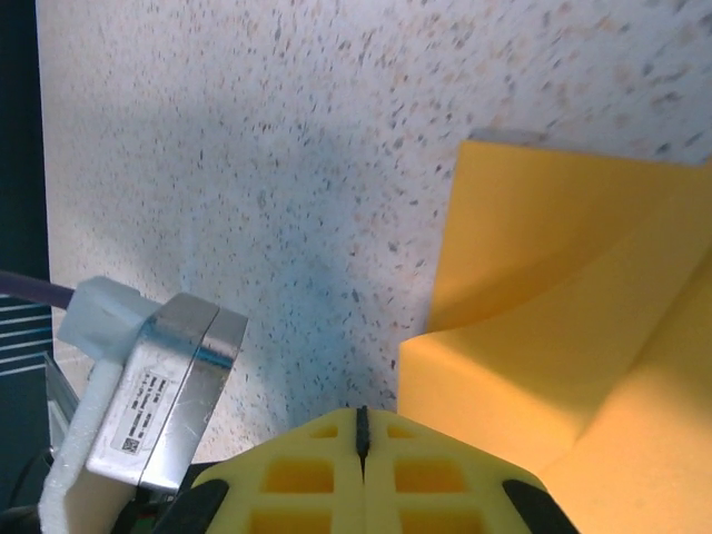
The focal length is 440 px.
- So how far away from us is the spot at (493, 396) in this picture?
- 13 cm
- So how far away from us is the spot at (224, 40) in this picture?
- 22 cm
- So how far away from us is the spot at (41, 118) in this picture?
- 51 cm
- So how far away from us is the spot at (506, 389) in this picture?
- 12 cm
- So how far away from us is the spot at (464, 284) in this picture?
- 13 cm
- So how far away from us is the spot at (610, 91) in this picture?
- 10 cm
